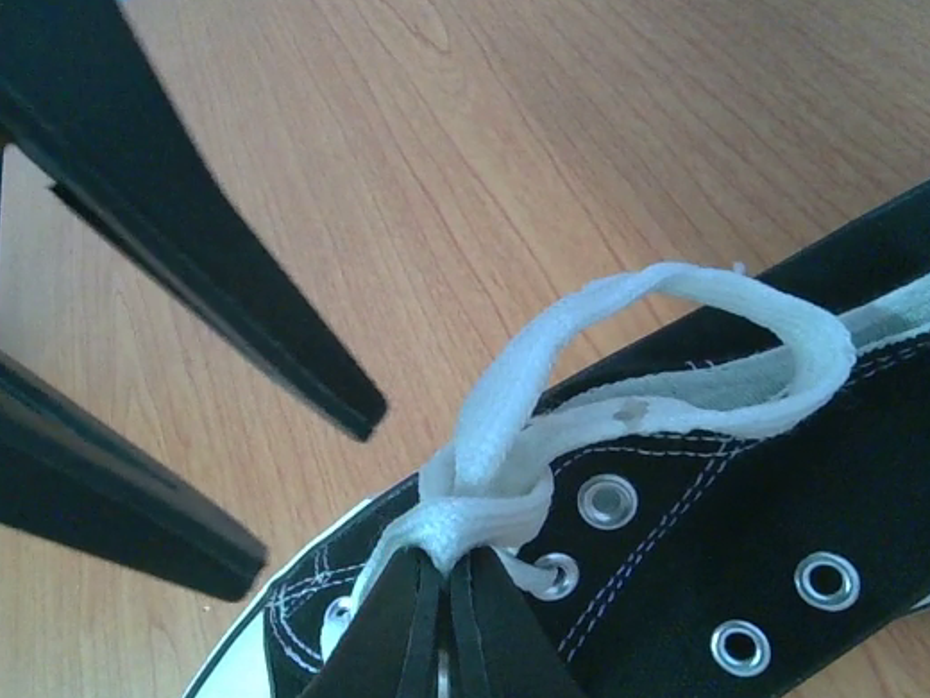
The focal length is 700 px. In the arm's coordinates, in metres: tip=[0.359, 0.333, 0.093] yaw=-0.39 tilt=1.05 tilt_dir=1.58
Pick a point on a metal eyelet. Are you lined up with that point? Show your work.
Metal eyelet: at (607, 496)
Spot straight below the gripper: (566, 609)
Error right in the picture ≈ 0.013 m
Error up in the picture ≈ 0.016 m
Picture right, in the arm's axes = (cos(yaw), sin(yaw)) = (cos(-0.39), sin(-0.39)) = (0.925, -0.380)
Picture up, in the arm's axes = (-sin(yaw), cos(yaw)) = (0.380, 0.925)
Move = error right × picture right + error up × picture up = 0.013 × (0.925, -0.380) + 0.016 × (0.380, 0.925) = (0.018, 0.010) m
Goal = tip + move = (0.359, 0.333) + (0.018, 0.010) = (0.377, 0.343) m
Distance to move = √(0.018² + 0.010²) = 0.021 m
Lined up (within 0.02 m)? 0.021 ≥ 0.02, so no
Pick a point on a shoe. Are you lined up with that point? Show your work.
Shoe: at (766, 482)
Spot straight below the gripper: (566, 609)
Error right in the picture ≈ 0.036 m
Error up in the picture ≈ 0.017 m
Picture right, in the arm's axes = (cos(yaw), sin(yaw)) = (cos(-0.39), sin(-0.39)) = (0.925, -0.380)
Picture up, in the arm's axes = (-sin(yaw), cos(yaw)) = (0.380, 0.925)
Move = error right × picture right + error up × picture up = 0.036 × (0.925, -0.380) + 0.017 × (0.380, 0.925) = (0.040, 0.002) m
Goal = tip + move = (0.359, 0.333) + (0.040, 0.002) = (0.399, 0.335) m
Distance to move = √(0.040² + 0.002²) = 0.040 m
Lined up (within 0.02 m)? 0.040 ≥ 0.02, so no
